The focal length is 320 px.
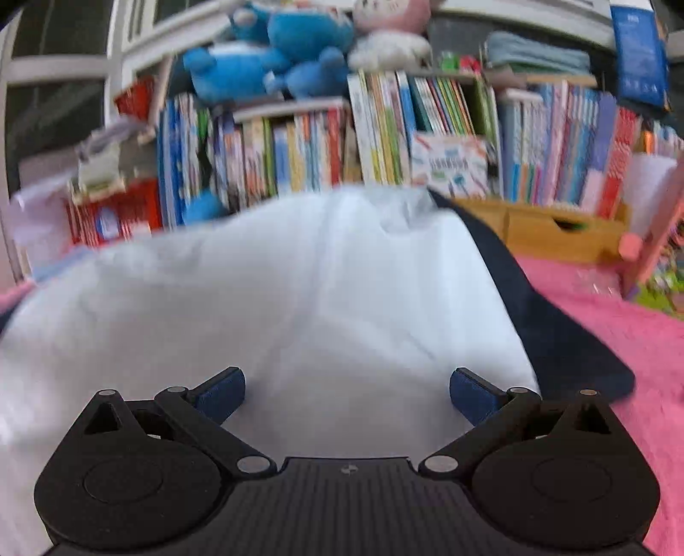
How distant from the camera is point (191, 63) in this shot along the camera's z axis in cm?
39.7

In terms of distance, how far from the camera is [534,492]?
0.040 m

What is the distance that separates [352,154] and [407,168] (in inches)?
3.71

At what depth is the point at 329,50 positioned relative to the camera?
404 mm

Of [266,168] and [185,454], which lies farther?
[266,168]

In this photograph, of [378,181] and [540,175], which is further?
[378,181]

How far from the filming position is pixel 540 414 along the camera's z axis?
0.236 feet

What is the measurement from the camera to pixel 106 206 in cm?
53.6

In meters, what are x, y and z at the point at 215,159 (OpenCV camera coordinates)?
(-0.243, -0.246, 0.508)

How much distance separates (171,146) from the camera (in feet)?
1.566

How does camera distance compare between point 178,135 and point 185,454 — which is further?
point 178,135

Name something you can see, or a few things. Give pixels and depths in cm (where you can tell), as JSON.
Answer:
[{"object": "white garment", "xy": [299, 300]}, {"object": "pink cover", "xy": [633, 342]}, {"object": "wooden box", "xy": [556, 231], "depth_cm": 41.7}, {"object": "bookshelf", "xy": [380, 137], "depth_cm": 49.2}]

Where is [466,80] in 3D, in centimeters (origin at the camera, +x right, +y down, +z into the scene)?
(19.7, -36.0, 42.2)

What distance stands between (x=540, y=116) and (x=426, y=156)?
20.5 centimetres

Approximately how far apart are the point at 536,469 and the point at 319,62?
1.853 feet

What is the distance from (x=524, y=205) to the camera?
1.434 feet

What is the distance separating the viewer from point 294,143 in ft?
1.633

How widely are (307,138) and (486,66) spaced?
1.174ft
